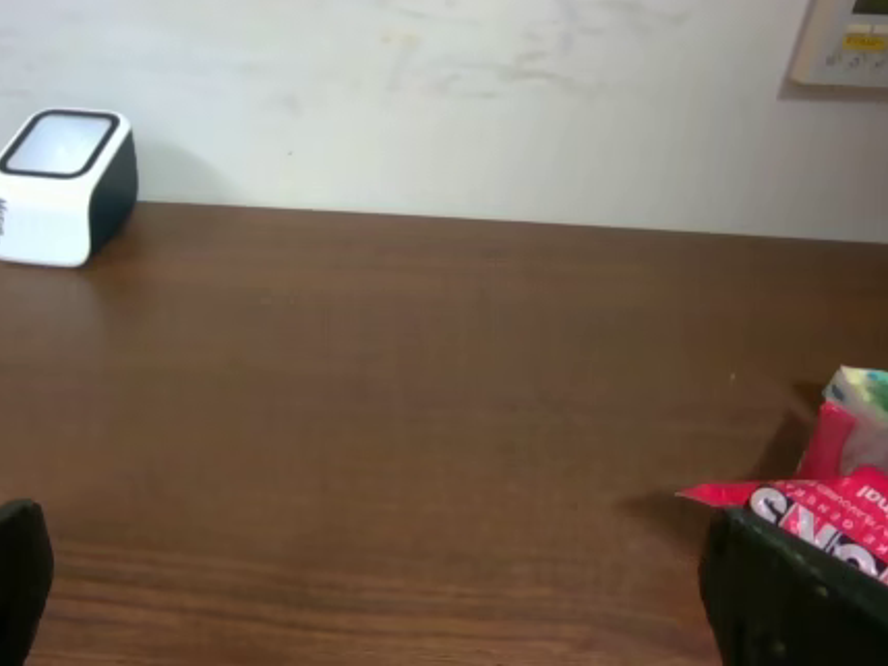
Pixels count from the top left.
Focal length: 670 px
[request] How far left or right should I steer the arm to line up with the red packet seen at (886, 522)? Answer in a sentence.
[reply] It comes to 20.2 cm to the right.
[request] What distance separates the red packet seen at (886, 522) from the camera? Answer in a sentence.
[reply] The red packet seen at (886, 522) sits about 26.2 cm away.
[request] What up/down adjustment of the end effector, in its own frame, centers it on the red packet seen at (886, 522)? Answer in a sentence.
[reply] The up/down offset of the red packet seen at (886, 522) from the tool axis, in the gripper's own frame, is 12.0 cm down.
